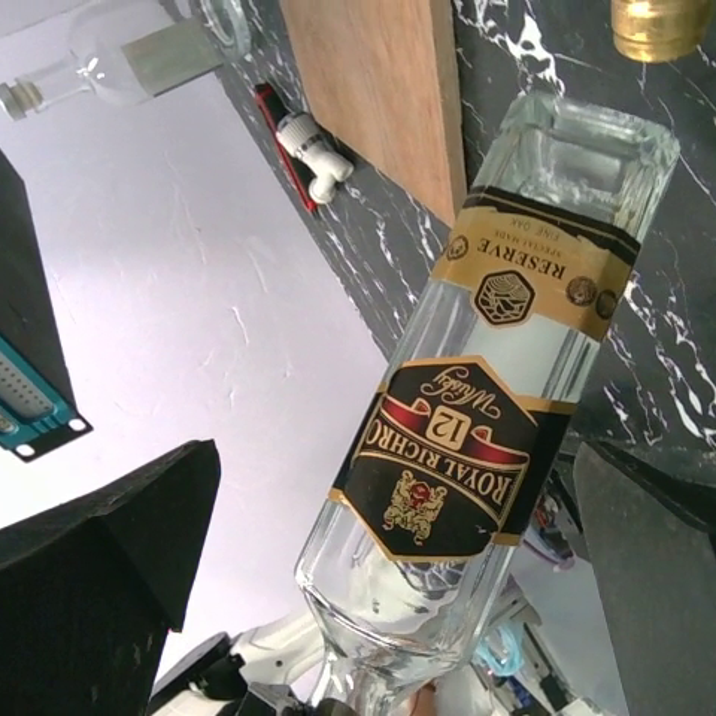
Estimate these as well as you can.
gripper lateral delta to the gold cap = right 7.8 cm
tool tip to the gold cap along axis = 11.7 cm
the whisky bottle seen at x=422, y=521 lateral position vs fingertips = right 0.7 cm
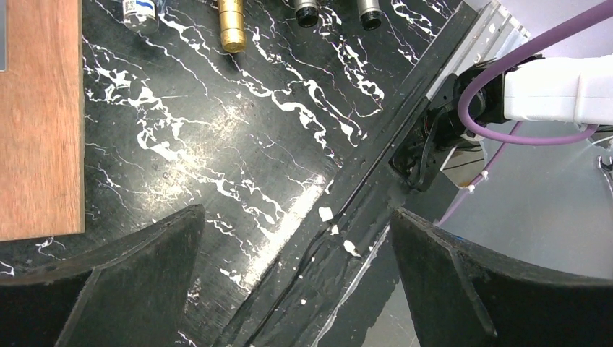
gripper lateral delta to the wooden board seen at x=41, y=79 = left 27.1 cm
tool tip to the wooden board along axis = 20.4 cm
